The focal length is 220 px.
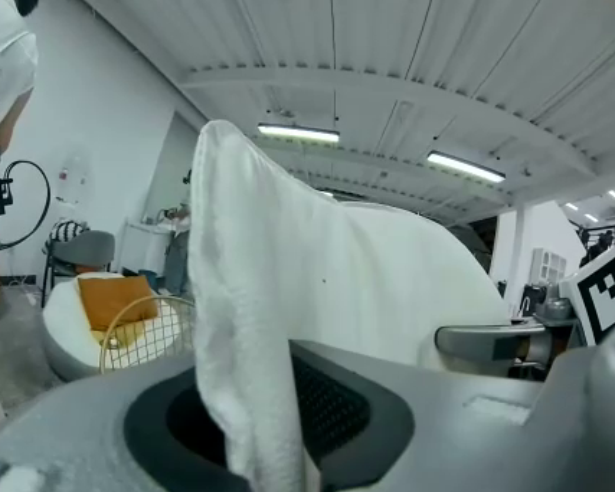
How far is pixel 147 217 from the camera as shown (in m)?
2.383

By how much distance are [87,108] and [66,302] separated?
6.098 ft

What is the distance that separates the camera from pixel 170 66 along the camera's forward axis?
180.0 cm

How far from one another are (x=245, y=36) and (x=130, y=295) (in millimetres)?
2553

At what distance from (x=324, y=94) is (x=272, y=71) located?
69.3 cm

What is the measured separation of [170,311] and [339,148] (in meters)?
3.607

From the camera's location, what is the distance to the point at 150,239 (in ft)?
6.823

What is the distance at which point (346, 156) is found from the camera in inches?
147.17

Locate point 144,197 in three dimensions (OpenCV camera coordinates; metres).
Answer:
(-2.090, -0.634, 2.276)

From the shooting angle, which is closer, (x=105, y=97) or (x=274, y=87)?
(x=105, y=97)

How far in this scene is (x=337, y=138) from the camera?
2.771 m

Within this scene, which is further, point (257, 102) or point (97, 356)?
point (257, 102)

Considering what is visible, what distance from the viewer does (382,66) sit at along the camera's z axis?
1.762m

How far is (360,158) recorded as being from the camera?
12.207 ft

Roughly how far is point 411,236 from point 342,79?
239.8cm

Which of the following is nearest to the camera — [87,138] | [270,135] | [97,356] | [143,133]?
[97,356]

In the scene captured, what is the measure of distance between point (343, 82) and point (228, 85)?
4.475 ft

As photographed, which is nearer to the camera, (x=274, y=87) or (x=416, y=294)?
(x=416, y=294)

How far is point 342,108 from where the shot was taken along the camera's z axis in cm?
256.6

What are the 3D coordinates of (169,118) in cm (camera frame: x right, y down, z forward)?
(-180.5, -176.5, 228.3)

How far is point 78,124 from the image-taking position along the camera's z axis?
113.7cm

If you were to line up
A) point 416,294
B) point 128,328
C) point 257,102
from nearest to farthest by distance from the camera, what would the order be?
point 416,294, point 128,328, point 257,102

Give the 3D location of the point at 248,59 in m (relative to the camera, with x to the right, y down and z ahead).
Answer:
(-0.548, -2.064, 1.871)
